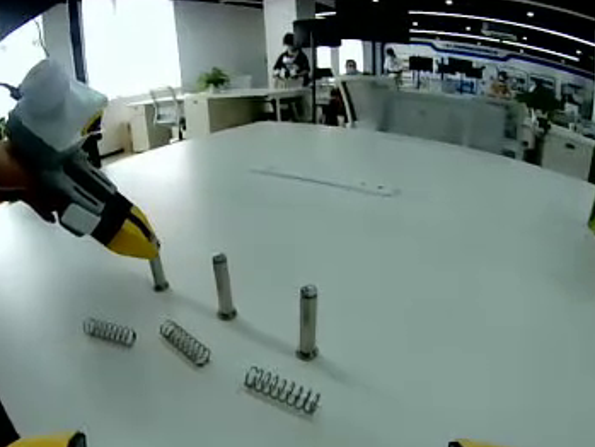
The spot at pixel (x=106, y=381) closer than the spot at pixel (x=537, y=275)?
1. Yes
2. No
1
Estimate, in the real 3D scene, the distance from the spot at pixel (x=372, y=87) to the spot at pixel (x=469, y=207).
1. 158.4 cm
2. 337.5 cm
3. 719.3 cm
1
What's the distance between the spot at pixel (x=280, y=415) and the spot at pixel (x=461, y=65)?
1. 1084.1 cm
2. 635.7 cm
2
How far away does the spot at pixel (x=461, y=65) sit from the point where this was shot?
1. 815.8 cm
2. 211.8 cm
3. 520.4 cm
4. 332.0 cm
3
the camera and the spot at pixel (x=560, y=226) more than 40 cm apart?
1. Yes
2. No
1
What is the direct line distance between the spot at pixel (x=537, y=275) and the spot at pixel (x=106, y=381)?
1. 80.3 cm
2. 26.2 cm
3. 45.9 cm
4. 15.0 cm
3
Figure out whether the spot at pixel (x=372, y=87) or the spot at pixel (x=469, y=207) is nearer the camera.
1. the spot at pixel (x=469, y=207)
2. the spot at pixel (x=372, y=87)
1
camera to the spot at pixel (x=280, y=415) distance pls
1. 12.4 cm
2. 20.7 cm
3. 7.4 cm
4. 34.5 cm
2
